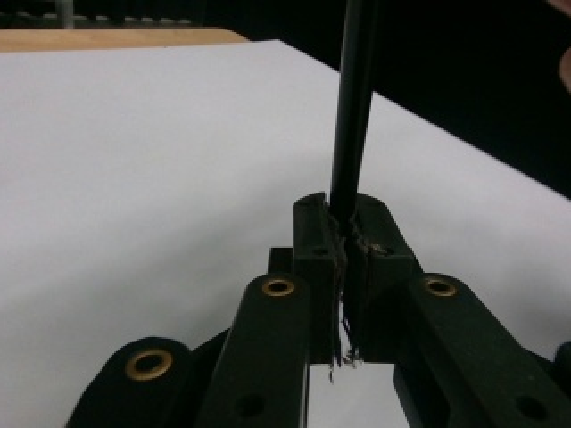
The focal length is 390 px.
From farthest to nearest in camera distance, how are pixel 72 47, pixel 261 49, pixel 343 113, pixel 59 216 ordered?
pixel 261 49
pixel 72 47
pixel 59 216
pixel 343 113

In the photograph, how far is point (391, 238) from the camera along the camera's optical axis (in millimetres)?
87

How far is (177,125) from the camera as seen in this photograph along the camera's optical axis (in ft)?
0.995

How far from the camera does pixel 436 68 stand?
96.2 cm

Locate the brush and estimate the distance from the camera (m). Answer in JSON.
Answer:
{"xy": [354, 98], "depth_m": 0.082}

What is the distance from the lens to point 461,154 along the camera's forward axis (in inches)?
16.83

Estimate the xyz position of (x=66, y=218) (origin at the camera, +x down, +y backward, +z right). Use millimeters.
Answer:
(2, -203, -112)

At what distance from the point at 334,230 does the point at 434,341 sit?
0.040m

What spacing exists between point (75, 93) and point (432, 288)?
30.8cm

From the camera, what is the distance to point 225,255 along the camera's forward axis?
0.702 feet

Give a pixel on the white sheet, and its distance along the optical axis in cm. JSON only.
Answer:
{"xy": [99, 179], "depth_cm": 23.2}

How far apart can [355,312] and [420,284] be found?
0.018 m

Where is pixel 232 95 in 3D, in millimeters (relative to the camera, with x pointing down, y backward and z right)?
(-115, -376, -50)

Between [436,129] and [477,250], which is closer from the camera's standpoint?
[477,250]

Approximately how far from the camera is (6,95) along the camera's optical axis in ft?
0.884

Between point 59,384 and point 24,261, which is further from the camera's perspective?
point 24,261

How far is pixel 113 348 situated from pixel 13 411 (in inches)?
1.40

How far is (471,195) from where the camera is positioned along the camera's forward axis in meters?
0.359

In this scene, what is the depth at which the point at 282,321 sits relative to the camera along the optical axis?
0.065 metres
